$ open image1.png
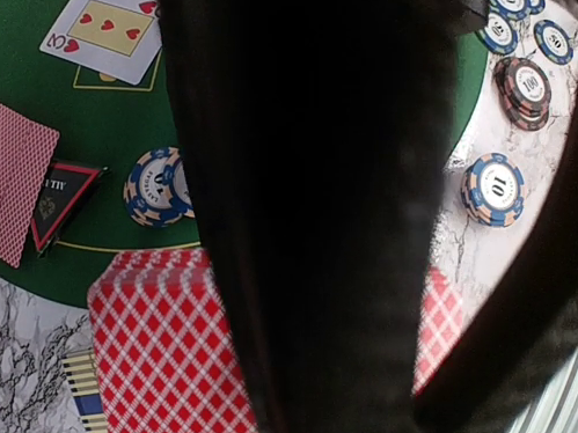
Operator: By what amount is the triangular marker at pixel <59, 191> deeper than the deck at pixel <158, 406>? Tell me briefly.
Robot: Around 0.142 m, I think.
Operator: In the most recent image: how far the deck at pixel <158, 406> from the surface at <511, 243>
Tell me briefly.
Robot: roughly 0.239 m
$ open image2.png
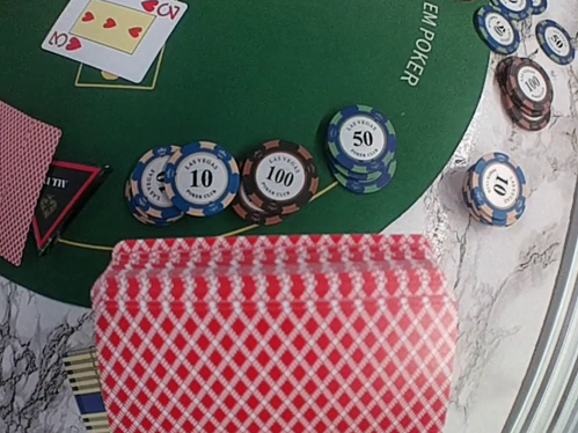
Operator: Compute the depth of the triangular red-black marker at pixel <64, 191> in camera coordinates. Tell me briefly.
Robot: Roughly 0.200 m from the viewpoint.
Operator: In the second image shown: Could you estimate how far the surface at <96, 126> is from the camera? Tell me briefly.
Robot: Estimated at 0.215 m.
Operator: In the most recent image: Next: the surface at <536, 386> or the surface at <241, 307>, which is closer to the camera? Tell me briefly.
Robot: The surface at <241, 307>, it seems.
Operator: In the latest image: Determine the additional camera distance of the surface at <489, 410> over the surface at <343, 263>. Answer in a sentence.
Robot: The surface at <489, 410> is farther by 0.157 m.
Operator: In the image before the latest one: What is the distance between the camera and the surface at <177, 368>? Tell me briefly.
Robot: Depth: 0.058 m.
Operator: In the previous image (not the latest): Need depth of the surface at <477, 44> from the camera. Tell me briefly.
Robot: Somewhere near 0.235 m.
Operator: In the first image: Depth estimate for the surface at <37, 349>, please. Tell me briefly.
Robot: 0.204 m, roughly.
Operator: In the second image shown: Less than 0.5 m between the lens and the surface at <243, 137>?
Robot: Yes
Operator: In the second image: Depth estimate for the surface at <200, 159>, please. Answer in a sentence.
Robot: It's 0.201 m away.
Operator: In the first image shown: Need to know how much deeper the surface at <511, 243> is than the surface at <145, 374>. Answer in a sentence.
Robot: My estimate is 0.169 m.
